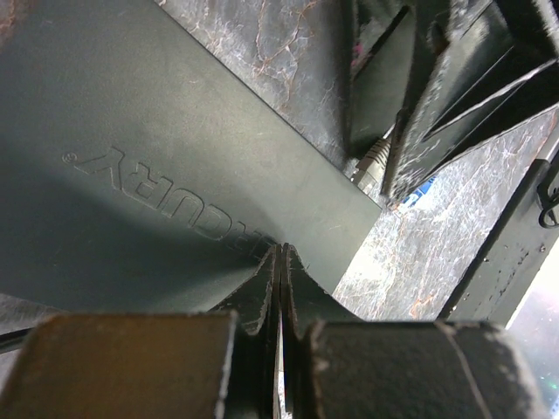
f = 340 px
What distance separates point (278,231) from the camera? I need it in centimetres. 15.0 cm
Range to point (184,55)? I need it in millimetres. 112 mm
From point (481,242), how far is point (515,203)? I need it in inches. 2.2 in
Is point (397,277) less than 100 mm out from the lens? no
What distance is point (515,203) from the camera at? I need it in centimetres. 31.7 cm
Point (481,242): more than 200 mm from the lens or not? yes
